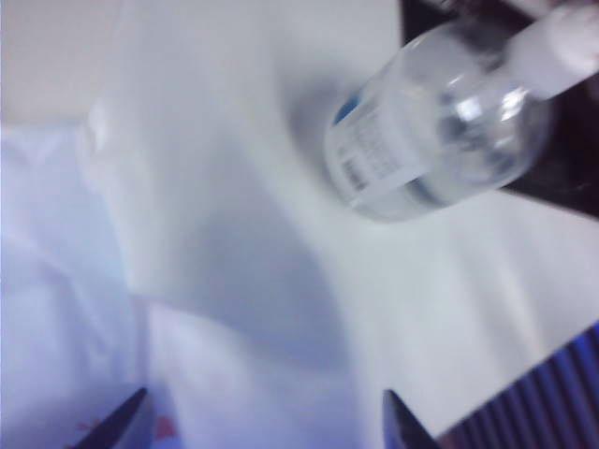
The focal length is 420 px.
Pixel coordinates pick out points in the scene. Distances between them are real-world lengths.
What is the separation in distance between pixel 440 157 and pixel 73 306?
16.6 cm

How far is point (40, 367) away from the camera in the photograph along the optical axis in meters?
0.157

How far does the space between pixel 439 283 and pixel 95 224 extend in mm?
196

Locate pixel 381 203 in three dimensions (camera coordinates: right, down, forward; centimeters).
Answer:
(4.1, -1.2, 23.3)

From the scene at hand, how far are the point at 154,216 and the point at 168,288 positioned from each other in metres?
0.033

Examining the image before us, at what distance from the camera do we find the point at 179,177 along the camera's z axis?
0.671 ft

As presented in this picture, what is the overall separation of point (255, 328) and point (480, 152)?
0.131 meters

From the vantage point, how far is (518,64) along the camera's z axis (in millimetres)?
176

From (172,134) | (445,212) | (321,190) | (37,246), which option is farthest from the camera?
(445,212)

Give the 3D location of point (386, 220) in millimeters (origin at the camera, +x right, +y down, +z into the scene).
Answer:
(47, -3, 254)

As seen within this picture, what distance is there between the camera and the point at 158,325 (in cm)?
18.1

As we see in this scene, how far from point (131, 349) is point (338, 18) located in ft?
0.802

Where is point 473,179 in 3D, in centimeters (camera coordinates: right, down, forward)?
(7.8, -2.2, 20.0)

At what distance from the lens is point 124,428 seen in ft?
0.286

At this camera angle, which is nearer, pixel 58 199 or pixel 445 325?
pixel 58 199

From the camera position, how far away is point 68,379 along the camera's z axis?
0.528ft

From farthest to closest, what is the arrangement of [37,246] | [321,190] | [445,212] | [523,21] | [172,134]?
1. [523,21]
2. [445,212]
3. [321,190]
4. [172,134]
5. [37,246]

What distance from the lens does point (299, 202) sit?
0.769 ft

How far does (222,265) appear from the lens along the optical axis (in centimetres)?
20.2

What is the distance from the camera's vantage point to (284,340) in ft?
0.679

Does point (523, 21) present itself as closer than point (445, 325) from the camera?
No

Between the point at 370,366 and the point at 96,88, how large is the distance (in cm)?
19.3

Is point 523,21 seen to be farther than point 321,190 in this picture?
Yes
